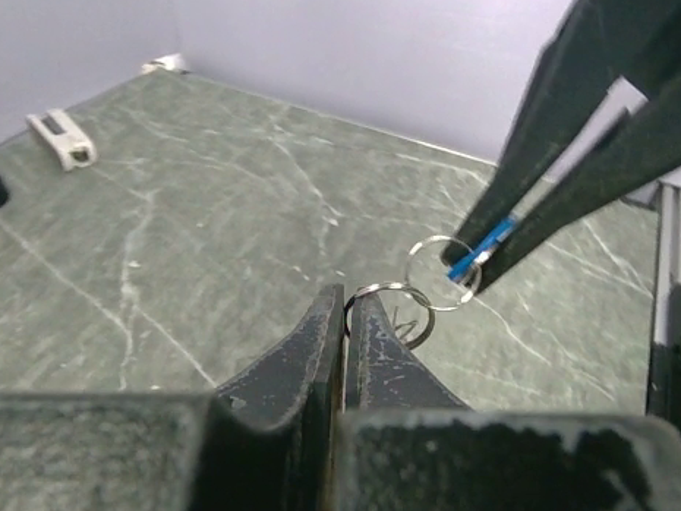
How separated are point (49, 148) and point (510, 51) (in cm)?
53.8

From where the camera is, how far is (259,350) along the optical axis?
0.469m

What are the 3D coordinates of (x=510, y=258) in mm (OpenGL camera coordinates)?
(42, -1, -139)

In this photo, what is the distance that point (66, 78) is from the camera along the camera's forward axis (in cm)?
73.3

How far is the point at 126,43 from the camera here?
0.794 m

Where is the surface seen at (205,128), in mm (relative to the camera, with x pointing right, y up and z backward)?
(-167, 159, -721)

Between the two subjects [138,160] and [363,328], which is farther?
[138,160]

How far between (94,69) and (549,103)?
773 mm

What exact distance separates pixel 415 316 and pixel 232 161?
29.8 centimetres

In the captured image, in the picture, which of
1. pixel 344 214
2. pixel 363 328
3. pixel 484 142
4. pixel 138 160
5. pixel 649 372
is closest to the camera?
pixel 363 328

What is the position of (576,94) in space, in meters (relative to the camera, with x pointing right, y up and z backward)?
(0.050, 0.034, -0.118)

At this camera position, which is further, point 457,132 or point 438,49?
point 457,132

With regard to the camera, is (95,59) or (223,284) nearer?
(223,284)

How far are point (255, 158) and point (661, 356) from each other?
46.8 cm

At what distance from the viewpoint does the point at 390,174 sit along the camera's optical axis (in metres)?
0.663

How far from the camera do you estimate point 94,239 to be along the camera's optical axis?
0.559 metres

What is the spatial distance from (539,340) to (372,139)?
0.346 metres

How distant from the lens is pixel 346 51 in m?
0.756

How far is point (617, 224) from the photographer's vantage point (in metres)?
0.611

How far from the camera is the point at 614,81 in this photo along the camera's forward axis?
11.3 centimetres

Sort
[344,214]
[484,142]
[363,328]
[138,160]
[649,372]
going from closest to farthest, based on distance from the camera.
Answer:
1. [363,328]
2. [649,372]
3. [344,214]
4. [138,160]
5. [484,142]

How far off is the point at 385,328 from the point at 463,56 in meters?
0.646

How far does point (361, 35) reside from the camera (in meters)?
0.734
